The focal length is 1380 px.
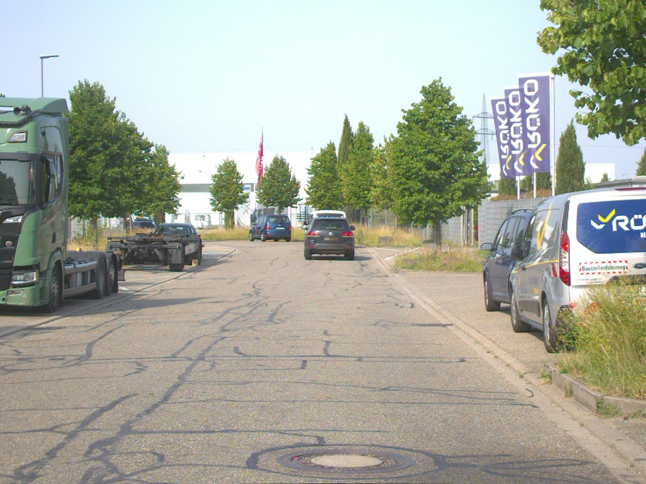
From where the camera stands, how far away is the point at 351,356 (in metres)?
15.6

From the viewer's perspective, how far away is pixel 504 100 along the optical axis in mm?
50887

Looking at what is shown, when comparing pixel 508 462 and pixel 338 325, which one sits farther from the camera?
pixel 338 325

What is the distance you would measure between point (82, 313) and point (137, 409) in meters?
14.1

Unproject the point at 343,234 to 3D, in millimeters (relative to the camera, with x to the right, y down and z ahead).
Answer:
(794, -276, 52670)

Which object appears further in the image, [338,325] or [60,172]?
[60,172]

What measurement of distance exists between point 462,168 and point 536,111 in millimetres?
3100

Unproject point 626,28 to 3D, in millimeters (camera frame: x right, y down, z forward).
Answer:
(2253, -1578, 10237)

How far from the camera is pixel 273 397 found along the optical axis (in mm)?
11667

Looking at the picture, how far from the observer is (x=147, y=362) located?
15.1m

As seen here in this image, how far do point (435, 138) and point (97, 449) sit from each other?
33570 mm

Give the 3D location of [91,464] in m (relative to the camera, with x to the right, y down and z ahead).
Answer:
(-1.45, 1.39, 8.69)

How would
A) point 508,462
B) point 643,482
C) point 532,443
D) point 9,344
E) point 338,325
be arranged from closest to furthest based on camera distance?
point 643,482 → point 508,462 → point 532,443 → point 9,344 → point 338,325

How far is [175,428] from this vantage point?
9.97m

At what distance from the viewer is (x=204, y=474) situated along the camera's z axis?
822cm

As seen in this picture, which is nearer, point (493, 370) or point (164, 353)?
point (493, 370)

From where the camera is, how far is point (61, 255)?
24.2 meters

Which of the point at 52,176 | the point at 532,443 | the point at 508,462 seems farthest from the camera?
the point at 52,176

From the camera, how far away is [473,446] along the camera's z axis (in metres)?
9.24

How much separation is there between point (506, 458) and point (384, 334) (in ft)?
33.1

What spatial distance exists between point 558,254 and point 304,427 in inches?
230

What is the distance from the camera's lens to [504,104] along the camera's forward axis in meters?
50.9

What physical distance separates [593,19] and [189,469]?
491 cm
